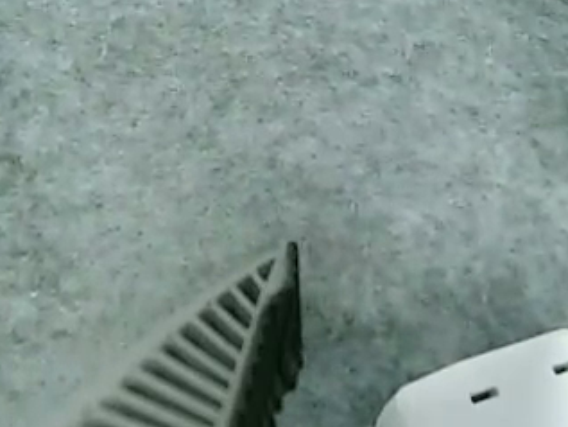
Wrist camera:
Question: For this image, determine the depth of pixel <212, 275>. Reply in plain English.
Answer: The distance between the lens and pixel <212, 275> is 19.8 cm.

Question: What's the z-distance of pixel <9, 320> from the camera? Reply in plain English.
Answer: The distance between the lens and pixel <9, 320> is 18.6 cm.

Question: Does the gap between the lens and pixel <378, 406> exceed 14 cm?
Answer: yes

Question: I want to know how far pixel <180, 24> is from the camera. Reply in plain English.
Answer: Along the camera's viewing axis, pixel <180, 24> is 24.1 cm out.

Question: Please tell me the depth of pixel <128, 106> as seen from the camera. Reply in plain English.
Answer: Seen from the camera, pixel <128, 106> lies at a depth of 22.2 cm.

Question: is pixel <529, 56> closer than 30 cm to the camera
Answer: yes

